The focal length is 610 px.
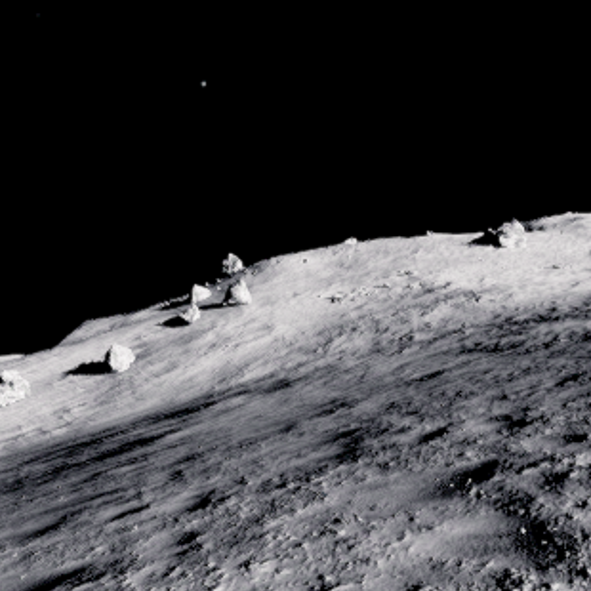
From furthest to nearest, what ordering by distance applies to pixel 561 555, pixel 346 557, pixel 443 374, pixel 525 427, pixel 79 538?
pixel 443 374 > pixel 525 427 > pixel 79 538 > pixel 346 557 > pixel 561 555

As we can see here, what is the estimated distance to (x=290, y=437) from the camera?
1095 cm

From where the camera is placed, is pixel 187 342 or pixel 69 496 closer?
pixel 69 496

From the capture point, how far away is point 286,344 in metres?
43.6

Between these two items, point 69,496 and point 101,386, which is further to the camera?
point 101,386

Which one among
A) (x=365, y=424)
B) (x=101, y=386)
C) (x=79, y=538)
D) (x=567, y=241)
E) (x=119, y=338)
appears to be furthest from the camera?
(x=567, y=241)

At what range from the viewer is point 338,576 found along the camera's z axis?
4.18 m

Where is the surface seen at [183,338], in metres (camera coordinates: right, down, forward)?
(-9.96, 3.96, 52.50)

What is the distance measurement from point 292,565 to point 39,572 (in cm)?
267

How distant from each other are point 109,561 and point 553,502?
151 inches

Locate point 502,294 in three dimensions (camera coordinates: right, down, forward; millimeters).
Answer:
(13900, 222, 44387)

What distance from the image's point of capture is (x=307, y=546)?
4.87 metres

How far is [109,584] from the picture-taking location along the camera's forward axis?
4737mm

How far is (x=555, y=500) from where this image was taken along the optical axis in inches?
194

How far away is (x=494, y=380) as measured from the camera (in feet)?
41.6

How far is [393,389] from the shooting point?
15.2 metres

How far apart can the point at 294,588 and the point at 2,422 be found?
39294 millimetres

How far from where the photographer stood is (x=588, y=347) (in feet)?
48.3

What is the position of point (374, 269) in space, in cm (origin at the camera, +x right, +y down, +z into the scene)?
(861, -254, 7222)

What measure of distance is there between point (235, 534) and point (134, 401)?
109 ft

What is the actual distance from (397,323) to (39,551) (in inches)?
1430

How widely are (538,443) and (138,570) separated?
14.3 feet

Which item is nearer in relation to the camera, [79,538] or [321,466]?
[79,538]
